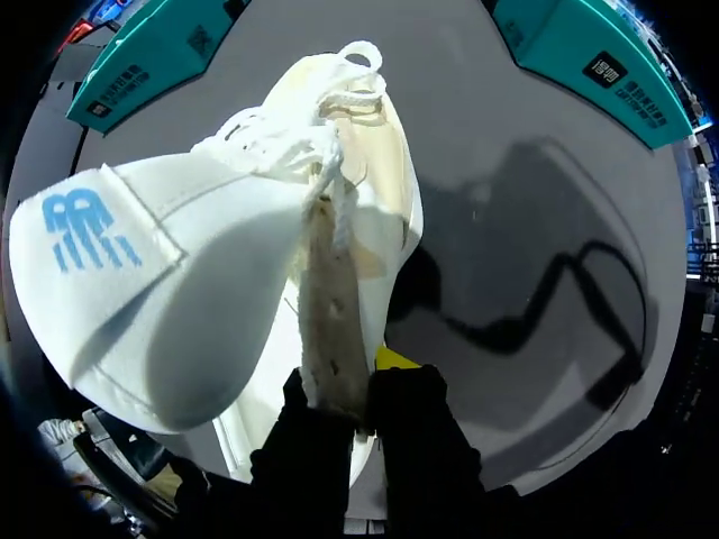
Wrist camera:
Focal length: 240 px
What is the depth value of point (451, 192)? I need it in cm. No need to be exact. 18 cm
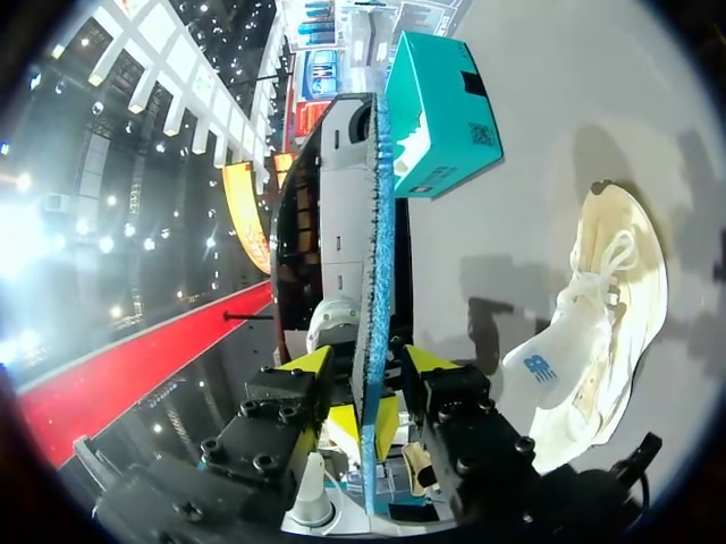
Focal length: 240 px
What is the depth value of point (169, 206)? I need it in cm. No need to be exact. 423 cm
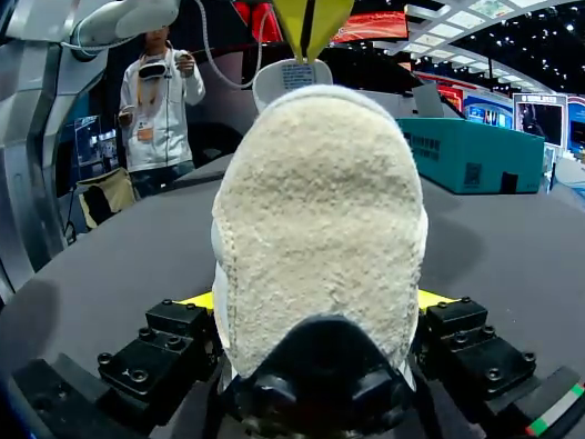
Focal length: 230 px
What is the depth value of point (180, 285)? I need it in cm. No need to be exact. 18 cm
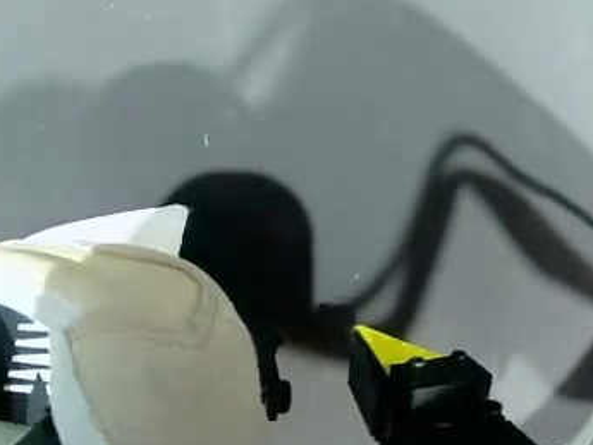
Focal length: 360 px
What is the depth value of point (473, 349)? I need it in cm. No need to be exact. 18 cm
